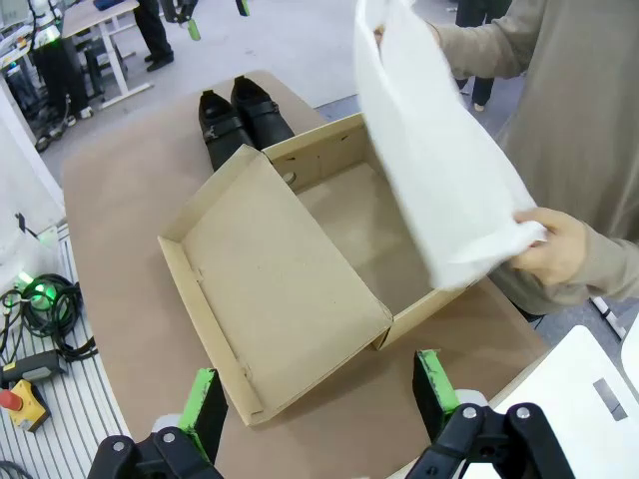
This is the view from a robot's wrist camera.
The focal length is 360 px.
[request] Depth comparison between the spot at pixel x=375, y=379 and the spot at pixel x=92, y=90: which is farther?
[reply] The spot at pixel x=92, y=90
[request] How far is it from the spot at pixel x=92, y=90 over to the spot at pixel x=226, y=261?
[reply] 2.851m
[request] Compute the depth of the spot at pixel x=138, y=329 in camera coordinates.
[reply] 0.542m
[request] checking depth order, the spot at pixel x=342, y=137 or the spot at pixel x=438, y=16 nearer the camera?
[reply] The spot at pixel x=342, y=137
